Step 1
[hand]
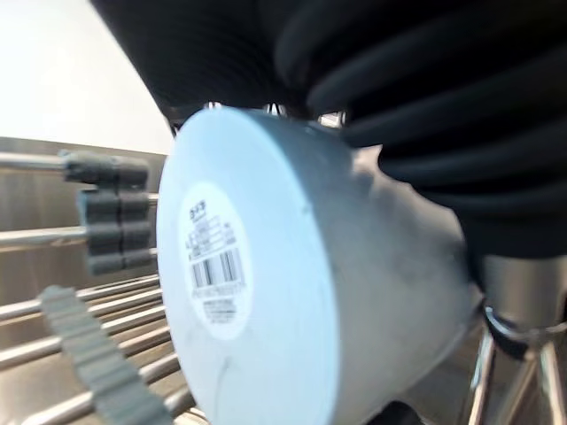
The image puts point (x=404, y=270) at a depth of 6.1 cm.
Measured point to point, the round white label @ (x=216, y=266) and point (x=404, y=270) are 4.7 cm apart.
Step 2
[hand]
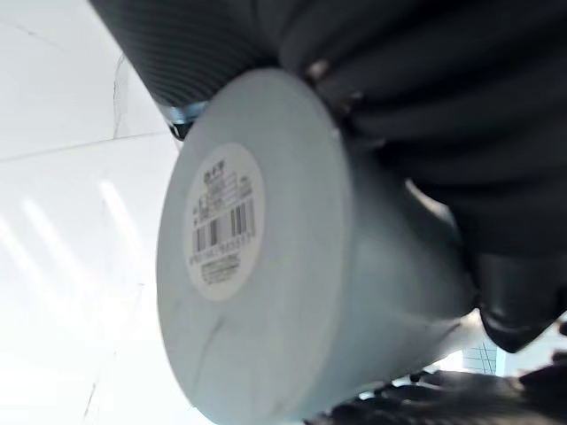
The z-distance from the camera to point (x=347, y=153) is 5.5 cm.
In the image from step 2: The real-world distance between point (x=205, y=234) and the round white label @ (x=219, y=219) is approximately 0.9 cm.
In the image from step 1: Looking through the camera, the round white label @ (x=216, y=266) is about 7.2 cm away.
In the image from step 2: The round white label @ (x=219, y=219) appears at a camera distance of 7.9 cm.
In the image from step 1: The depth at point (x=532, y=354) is 6.8 cm.
